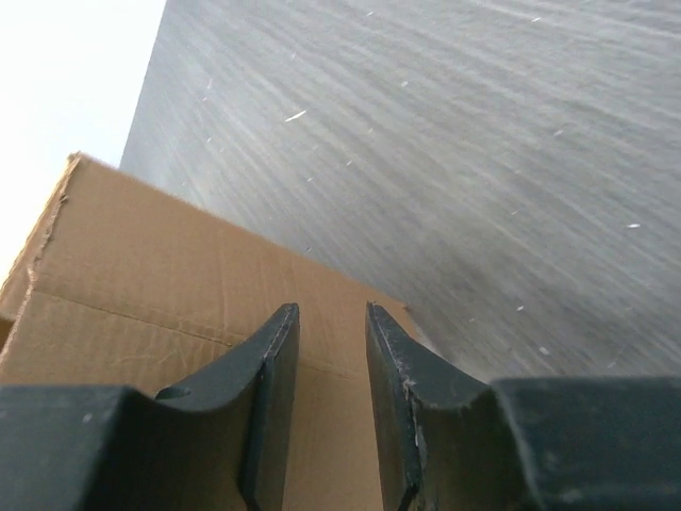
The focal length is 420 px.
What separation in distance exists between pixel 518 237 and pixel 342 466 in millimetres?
132

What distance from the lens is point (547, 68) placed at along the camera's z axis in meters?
0.196

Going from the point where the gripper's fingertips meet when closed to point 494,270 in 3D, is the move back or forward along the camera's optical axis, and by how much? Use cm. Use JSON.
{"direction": "forward", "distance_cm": 6.0}

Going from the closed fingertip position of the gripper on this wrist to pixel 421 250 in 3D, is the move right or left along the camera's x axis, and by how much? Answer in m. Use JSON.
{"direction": "right", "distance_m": 0.053}

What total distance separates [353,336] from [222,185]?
0.287 meters

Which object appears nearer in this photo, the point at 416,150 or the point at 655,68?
the point at 655,68

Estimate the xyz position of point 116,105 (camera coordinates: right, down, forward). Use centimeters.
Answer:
(-36.8, -26.0, 69.9)

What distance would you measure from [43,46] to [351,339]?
27.32 inches

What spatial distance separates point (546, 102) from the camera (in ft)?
0.642

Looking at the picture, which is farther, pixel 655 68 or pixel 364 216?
pixel 364 216

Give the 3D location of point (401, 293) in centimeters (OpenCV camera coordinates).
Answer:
(4.0, 2.0, 25.1)

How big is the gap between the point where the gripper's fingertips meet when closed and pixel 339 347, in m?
0.039

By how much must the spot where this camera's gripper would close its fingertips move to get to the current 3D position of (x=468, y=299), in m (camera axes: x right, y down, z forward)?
(0.072, 0.003, 0.069)

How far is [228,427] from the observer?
0.175 feet

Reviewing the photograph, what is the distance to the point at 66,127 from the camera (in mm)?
684

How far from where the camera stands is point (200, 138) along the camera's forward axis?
1.566 feet

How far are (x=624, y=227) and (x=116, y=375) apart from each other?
0.192 metres

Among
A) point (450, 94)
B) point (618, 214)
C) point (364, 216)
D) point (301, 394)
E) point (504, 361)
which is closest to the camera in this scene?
point (301, 394)

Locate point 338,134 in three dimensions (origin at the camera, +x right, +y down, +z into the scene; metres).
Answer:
(0.003, -0.091, 0.303)

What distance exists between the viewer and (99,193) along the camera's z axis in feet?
0.505

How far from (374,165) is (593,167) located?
13.1cm

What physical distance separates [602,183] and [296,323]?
0.473 feet

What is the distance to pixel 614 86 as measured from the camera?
0.576ft

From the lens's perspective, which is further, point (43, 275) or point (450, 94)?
point (450, 94)

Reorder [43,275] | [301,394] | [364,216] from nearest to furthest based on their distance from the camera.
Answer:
[43,275], [301,394], [364,216]

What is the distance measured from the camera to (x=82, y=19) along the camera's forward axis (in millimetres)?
608

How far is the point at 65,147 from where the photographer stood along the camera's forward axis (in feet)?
2.302
